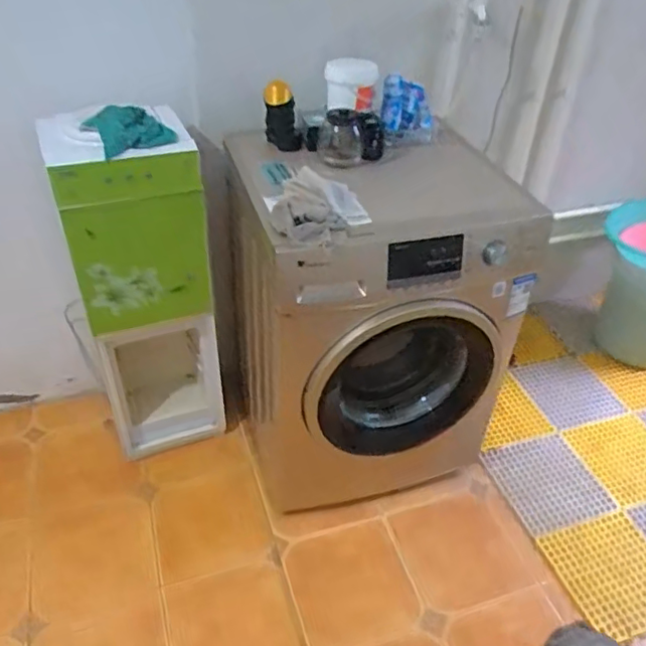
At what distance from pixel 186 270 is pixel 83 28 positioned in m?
0.528

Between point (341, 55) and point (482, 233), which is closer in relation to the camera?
point (482, 233)

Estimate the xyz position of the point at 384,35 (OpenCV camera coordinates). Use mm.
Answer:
(150, -696, 1460)

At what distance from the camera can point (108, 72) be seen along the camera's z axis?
48.27 inches

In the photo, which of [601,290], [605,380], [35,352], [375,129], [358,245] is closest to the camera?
[358,245]

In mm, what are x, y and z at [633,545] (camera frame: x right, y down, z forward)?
(812, 583, 1576)

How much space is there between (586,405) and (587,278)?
548 millimetres

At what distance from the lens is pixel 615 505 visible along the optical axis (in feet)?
5.398

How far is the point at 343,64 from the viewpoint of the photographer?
141.8 centimetres

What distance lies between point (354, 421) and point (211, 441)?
540 mm

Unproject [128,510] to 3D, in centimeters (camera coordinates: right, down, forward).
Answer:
(-52.1, 50.2, 161.2)

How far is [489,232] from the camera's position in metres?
1.185

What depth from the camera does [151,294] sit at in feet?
4.612

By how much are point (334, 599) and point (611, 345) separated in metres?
1.270

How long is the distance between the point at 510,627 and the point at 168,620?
0.790m

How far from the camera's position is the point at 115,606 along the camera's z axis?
1400 mm

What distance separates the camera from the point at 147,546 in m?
1.518

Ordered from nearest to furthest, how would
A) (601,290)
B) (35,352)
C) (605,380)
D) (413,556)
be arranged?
(413,556) → (35,352) → (605,380) → (601,290)

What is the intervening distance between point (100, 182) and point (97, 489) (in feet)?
3.045

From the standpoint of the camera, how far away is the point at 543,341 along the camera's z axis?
7.014 feet

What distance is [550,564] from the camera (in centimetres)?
157.9

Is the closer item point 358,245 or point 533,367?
point 358,245

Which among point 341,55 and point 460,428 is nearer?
point 341,55
